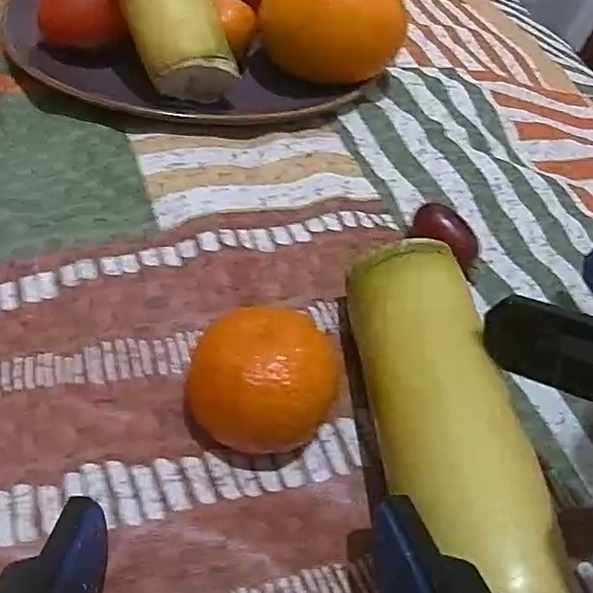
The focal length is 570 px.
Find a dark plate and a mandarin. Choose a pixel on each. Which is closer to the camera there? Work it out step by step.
Dark plate: at (76, 70), depth ≈ 21.3 cm
Mandarin: at (262, 380), depth ≈ 12.7 cm
Depths: 12.7 < 21.3
Closer: mandarin
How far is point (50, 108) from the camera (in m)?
0.206
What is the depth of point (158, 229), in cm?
17.6
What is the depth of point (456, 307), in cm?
13.5
